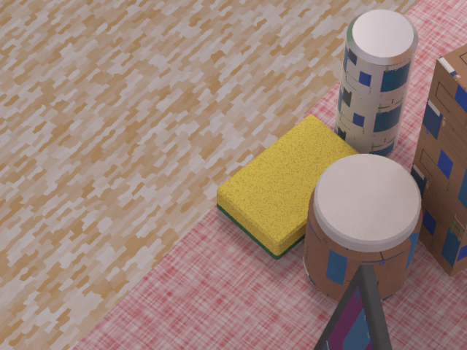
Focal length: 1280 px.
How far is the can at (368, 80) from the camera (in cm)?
97.9
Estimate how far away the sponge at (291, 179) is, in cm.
104.1
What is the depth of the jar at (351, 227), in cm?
90.6
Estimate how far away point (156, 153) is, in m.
2.125
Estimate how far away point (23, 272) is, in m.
2.002
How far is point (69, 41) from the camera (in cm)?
225.2
